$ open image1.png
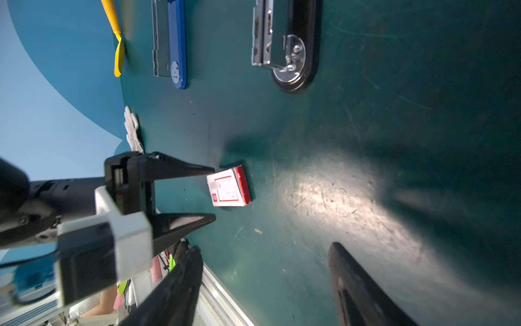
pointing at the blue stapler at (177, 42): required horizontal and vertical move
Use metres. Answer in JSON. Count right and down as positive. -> {"right_m": -0.109, "down_m": -0.097}
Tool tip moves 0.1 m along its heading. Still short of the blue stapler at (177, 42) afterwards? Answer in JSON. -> {"answer": true}
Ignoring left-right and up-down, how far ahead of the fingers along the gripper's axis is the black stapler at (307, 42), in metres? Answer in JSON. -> {"answer_m": 0.075}
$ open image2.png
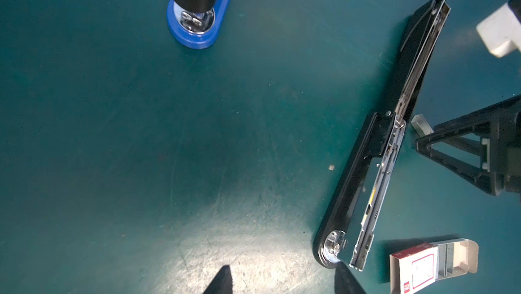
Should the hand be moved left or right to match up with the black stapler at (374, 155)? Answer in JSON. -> {"answer": "right"}
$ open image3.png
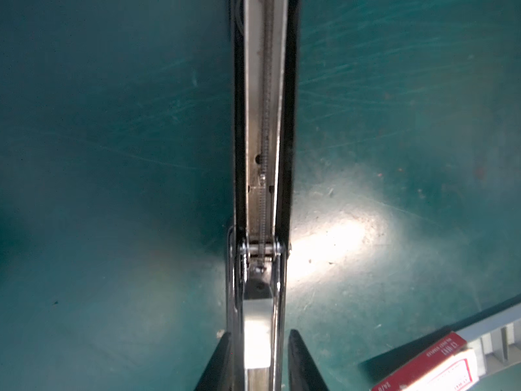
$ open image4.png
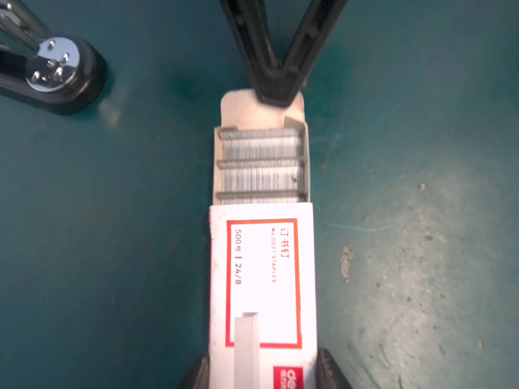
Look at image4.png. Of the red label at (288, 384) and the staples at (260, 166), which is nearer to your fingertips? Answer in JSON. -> {"answer": "red label"}
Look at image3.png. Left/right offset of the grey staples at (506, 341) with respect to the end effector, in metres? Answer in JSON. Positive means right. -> {"right_m": 0.170}
